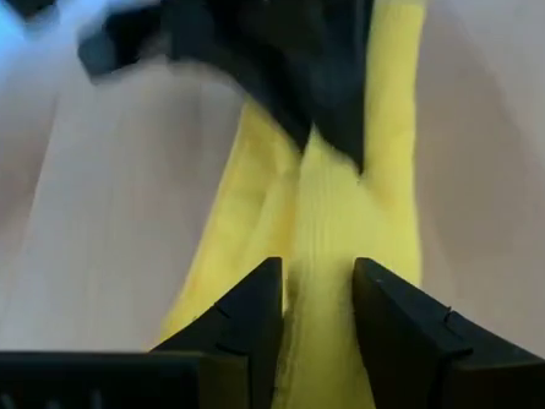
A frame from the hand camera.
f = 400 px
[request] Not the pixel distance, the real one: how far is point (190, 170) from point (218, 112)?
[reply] 0.040 m.
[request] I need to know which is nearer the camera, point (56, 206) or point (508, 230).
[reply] Point (508, 230).
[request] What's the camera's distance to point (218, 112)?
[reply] 0.220 m.
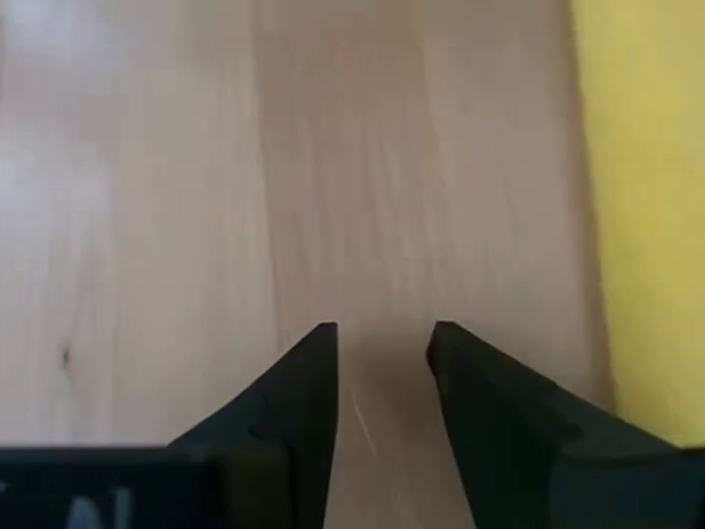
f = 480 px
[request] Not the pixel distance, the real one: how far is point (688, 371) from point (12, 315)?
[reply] 0.172 m.
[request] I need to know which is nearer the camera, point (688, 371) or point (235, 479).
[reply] Point (235, 479).
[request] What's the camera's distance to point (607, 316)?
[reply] 0.092 m.
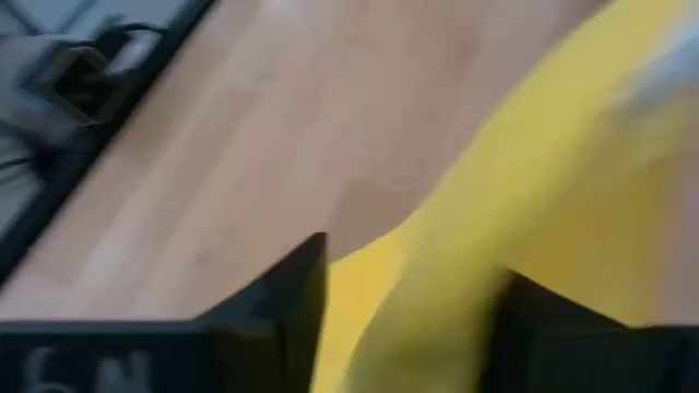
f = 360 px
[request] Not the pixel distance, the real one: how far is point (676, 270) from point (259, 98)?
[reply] 0.276 m.
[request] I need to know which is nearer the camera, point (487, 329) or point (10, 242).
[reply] Point (487, 329).
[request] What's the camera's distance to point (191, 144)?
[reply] 0.263 m.
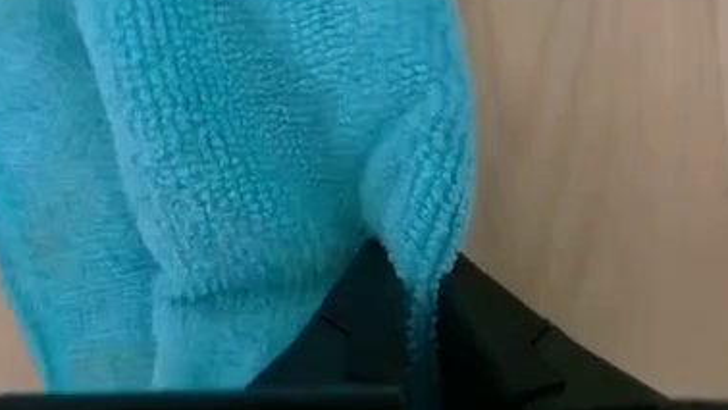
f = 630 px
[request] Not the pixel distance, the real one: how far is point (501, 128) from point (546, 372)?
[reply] 0.064 m.
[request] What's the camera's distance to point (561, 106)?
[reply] 0.117 m.
